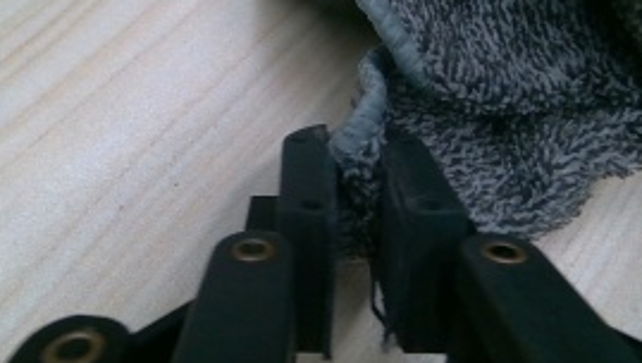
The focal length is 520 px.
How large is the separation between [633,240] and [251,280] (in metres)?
0.094

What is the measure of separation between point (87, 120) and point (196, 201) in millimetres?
33

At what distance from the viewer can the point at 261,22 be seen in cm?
13.0

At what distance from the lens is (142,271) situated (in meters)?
0.108

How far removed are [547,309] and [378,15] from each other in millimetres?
58

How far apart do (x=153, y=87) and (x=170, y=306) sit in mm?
51

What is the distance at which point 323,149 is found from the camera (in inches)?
3.62

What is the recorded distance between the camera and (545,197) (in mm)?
94

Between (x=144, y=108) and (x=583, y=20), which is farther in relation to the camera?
(x=144, y=108)

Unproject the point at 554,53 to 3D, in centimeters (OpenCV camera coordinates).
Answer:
(4.3, -2.3, 9.4)

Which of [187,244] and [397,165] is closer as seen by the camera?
[397,165]

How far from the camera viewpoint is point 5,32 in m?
0.124

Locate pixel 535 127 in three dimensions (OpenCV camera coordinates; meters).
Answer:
(0.040, -0.010, 0.097)

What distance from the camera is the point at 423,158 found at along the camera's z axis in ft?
0.294

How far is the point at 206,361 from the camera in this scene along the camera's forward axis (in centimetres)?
5.5

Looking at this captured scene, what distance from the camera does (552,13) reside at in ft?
0.311

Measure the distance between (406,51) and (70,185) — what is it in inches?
3.06

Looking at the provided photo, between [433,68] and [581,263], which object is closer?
[433,68]

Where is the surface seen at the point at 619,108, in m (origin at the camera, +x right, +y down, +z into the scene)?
(0.054, -0.013, 0.094)

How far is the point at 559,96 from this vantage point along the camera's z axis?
0.093 m

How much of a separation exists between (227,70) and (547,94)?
0.236 feet
